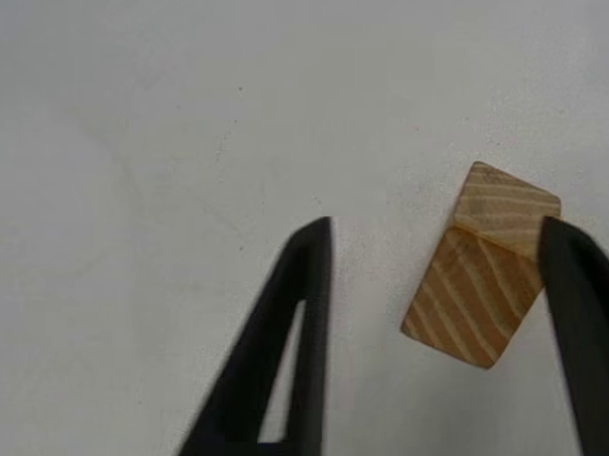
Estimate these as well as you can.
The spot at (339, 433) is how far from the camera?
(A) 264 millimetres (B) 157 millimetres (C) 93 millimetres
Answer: (B)
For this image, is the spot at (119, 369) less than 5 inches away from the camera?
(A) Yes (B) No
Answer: (B)
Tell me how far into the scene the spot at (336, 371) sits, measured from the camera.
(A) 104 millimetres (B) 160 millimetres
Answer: (B)
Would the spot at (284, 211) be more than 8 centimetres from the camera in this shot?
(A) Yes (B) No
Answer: (A)
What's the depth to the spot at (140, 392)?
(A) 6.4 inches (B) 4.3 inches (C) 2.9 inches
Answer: (A)
